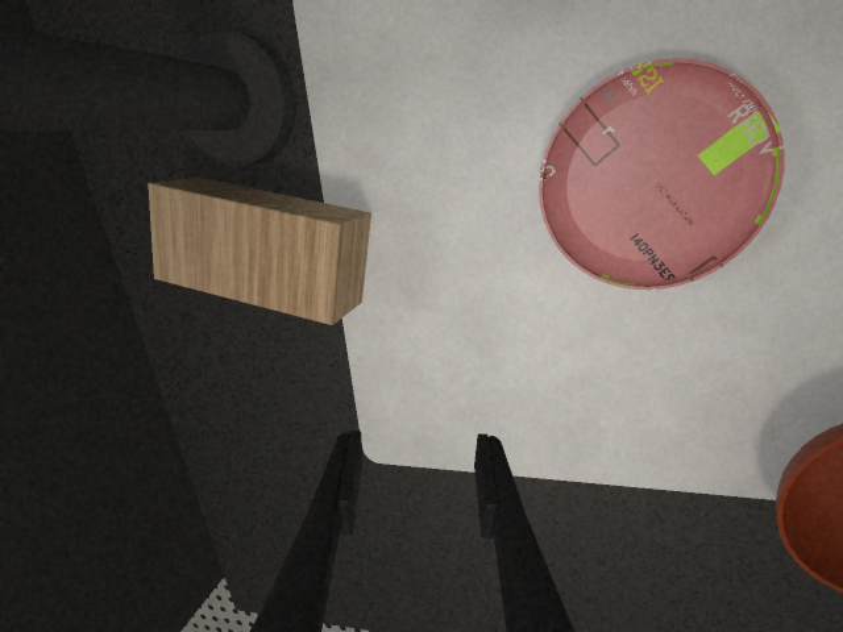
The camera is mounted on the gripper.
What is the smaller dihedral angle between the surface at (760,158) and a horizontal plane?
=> 24°
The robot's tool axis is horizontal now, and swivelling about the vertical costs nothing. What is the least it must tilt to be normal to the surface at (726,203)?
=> 89°
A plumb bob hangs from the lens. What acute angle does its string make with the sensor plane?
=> 65°
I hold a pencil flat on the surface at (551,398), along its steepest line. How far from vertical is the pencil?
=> 90°
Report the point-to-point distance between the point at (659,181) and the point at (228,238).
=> 29 cm
